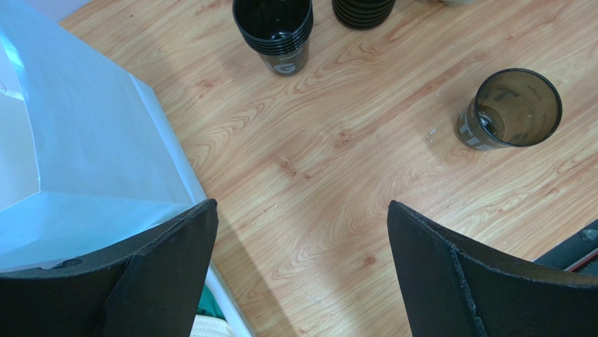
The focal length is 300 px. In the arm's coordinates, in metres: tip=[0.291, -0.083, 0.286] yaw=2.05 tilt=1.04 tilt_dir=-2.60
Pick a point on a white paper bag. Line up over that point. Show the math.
White paper bag: at (98, 180)
Where the gripper would land: (325, 217)
Error right in the image ≈ -0.158 m
Error up in the image ≈ 0.023 m
Image right, in the arm's axes = (cos(yaw), sin(yaw)) = (cos(2.05), sin(2.05)) = (-0.461, 0.887)
Image up, in the arm's axes = (-sin(yaw), cos(yaw)) = (-0.887, -0.461)
Move = error right × image right + error up × image up = -0.158 × (-0.461, 0.887) + 0.023 × (-0.887, -0.461) = (0.052, -0.151) m
New position = tip + move = (0.291, -0.083) + (0.052, -0.151) = (0.343, -0.234) m
Distance to move = √(0.052² + (-0.151)²) = 0.160 m
Lined up before the move (within 0.02 m)? 0.160 ≥ 0.02, so no
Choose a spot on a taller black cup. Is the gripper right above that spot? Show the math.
Taller black cup: at (274, 21)
Where the gripper would land: (325, 217)
Error right in the image ≈ -0.063 m
Error up in the image ≈ 0.255 m
Image right, in the arm's axes = (cos(yaw), sin(yaw)) = (cos(2.05), sin(2.05)) = (-0.461, 0.887)
Image up, in the arm's axes = (-sin(yaw), cos(yaw)) = (-0.887, -0.461)
Move = error right × image right + error up × image up = -0.063 × (-0.461, 0.887) + 0.255 × (-0.887, -0.461) = (-0.197, -0.173) m
New position = tip + move = (0.291, -0.083) + (-0.197, -0.173) = (0.094, -0.256) m
Distance to move = √((-0.197)² + (-0.173)²) = 0.262 m
Lined up (within 0.02 m)? 0.262 ≥ 0.02, so no
